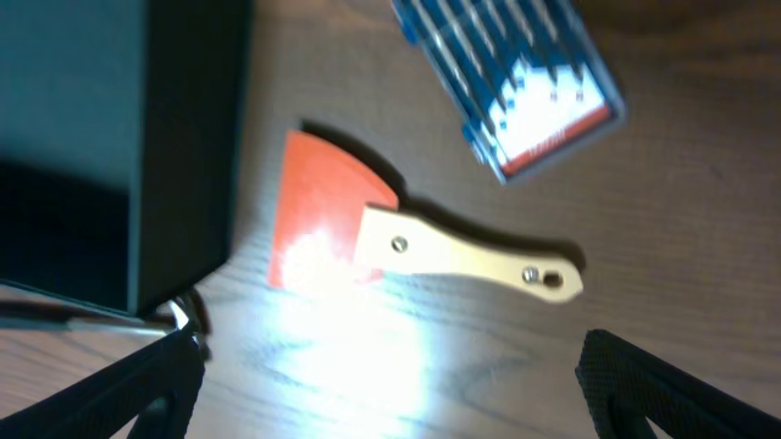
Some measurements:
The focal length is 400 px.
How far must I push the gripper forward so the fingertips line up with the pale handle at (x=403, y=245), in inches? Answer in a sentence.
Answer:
Counting only the direction the gripper points, the pale handle at (x=403, y=245) is ahead of the jaw tips by 5.2in.
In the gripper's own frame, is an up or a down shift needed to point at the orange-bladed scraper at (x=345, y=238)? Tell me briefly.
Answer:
It's down in the gripper's frame.
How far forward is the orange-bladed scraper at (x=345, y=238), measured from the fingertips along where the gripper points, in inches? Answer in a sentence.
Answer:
In the pointing direction, the distance still to close between the jaws and the orange-bladed scraper at (x=345, y=238) is 5.4in.
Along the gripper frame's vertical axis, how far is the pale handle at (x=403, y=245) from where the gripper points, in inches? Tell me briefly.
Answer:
It's 1.6in down in the gripper's frame.
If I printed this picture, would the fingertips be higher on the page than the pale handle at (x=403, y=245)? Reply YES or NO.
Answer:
NO.
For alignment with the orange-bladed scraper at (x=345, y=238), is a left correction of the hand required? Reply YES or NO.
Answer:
YES
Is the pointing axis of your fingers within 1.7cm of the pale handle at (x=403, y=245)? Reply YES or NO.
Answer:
NO
